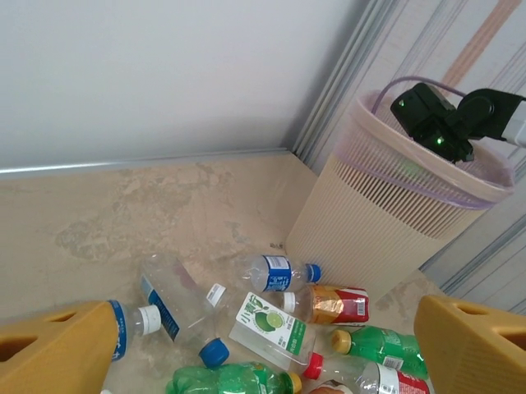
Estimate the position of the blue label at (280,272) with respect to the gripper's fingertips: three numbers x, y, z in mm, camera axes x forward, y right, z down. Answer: (392, 31, 84)
